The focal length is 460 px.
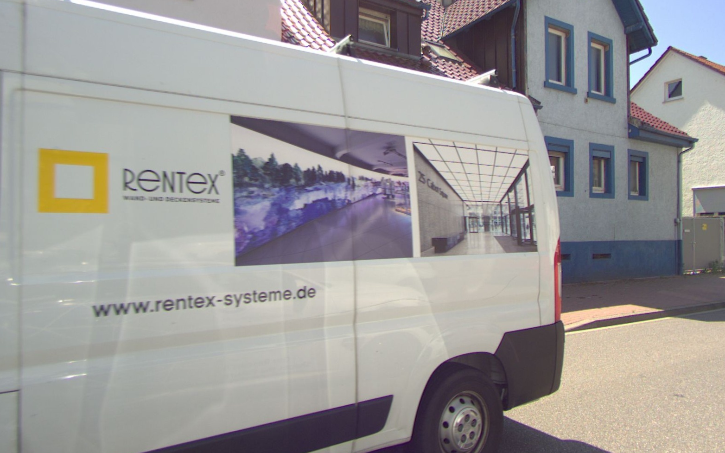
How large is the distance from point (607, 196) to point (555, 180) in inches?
472

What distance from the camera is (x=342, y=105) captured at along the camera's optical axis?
2.40m

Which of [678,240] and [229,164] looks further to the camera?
[678,240]

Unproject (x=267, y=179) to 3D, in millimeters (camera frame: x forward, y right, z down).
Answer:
(2133, -450, -213)

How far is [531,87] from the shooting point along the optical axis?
3441 millimetres

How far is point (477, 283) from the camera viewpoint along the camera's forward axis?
281 centimetres

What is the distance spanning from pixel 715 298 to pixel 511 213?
9.98 metres

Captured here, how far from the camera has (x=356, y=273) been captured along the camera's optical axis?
2.34 m

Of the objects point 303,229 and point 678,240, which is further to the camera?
point 678,240

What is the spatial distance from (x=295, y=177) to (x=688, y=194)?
1002 inches

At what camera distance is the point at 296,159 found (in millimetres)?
2214

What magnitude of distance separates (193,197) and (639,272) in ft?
52.2

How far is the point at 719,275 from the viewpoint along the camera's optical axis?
14652 mm

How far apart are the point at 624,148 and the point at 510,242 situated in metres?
13.4

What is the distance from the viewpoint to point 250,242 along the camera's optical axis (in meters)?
2.05

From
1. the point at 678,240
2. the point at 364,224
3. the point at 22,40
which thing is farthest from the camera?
the point at 678,240

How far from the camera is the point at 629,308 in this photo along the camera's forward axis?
863 centimetres

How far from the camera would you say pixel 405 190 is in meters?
2.57

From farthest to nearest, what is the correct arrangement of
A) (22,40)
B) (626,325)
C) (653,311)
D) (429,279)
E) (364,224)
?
(653,311)
(626,325)
(429,279)
(364,224)
(22,40)

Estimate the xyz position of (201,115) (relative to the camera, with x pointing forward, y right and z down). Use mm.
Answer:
(1990, -715, -473)

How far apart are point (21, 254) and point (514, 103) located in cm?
295

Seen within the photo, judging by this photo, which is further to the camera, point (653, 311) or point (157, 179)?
point (653, 311)

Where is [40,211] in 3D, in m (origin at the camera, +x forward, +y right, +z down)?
(1.67, -1.22, -0.05)
